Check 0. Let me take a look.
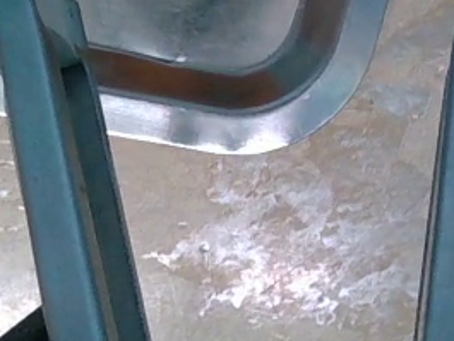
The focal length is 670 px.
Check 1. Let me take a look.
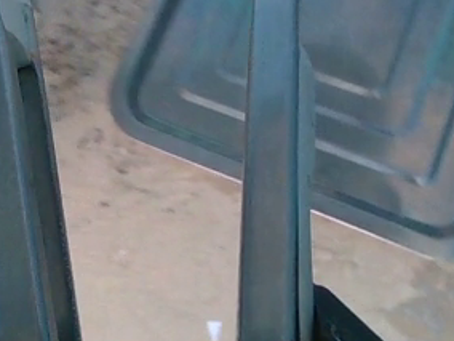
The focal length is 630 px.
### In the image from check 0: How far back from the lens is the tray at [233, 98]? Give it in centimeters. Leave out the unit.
18.1

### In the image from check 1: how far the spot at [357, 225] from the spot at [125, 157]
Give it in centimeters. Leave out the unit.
15.7

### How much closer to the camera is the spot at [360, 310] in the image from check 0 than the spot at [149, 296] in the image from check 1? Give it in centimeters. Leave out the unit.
19.4

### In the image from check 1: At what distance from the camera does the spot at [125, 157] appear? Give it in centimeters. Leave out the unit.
42.9

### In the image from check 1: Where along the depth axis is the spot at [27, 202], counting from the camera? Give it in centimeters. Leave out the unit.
8.2

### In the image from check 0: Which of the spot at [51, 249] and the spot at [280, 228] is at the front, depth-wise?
spot at [51, 249]

